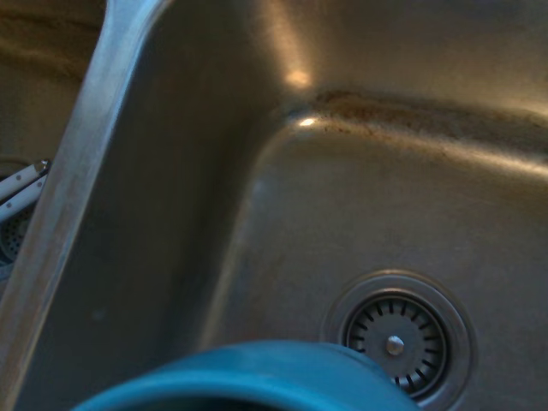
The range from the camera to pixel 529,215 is 0.249 m.
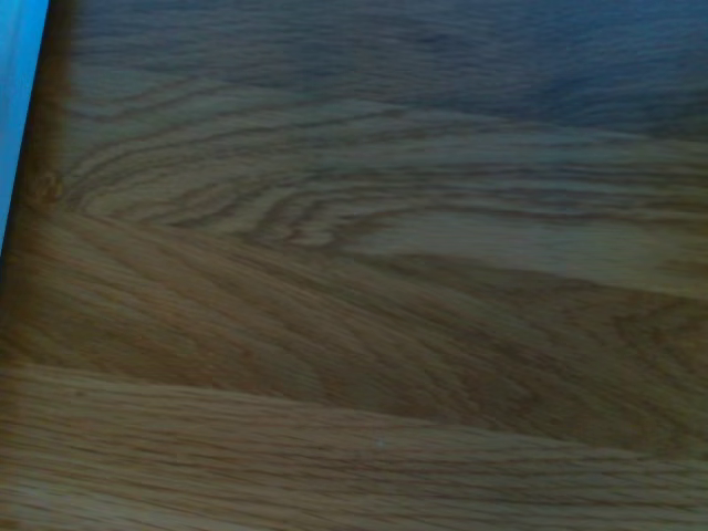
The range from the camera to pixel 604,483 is 0.209 m.
